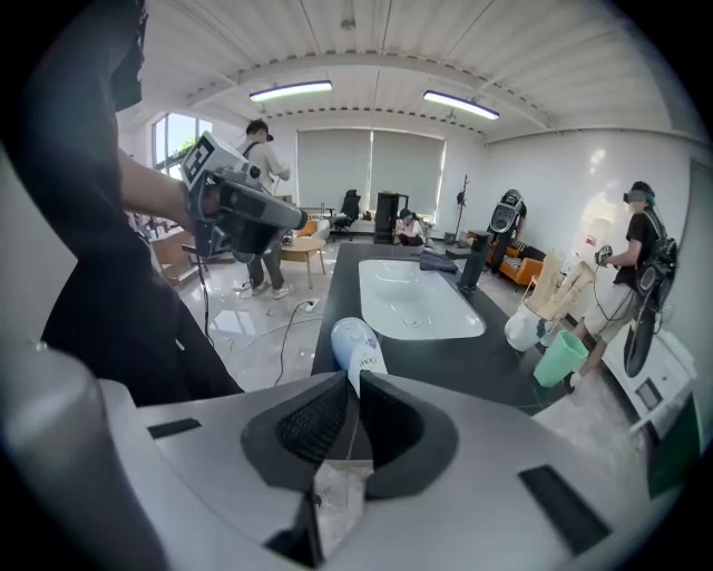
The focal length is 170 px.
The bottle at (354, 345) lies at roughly 22cm from the camera.
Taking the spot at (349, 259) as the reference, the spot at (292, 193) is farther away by 292cm.
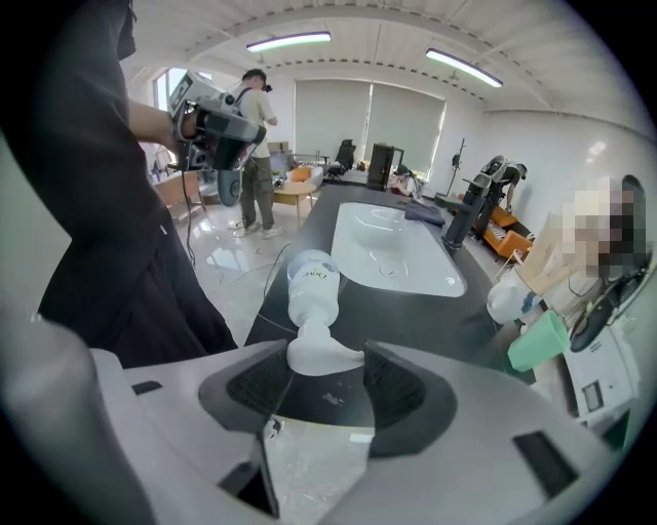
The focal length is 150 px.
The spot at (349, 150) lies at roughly 306cm from the camera.
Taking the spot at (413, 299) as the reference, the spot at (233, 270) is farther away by 104cm.
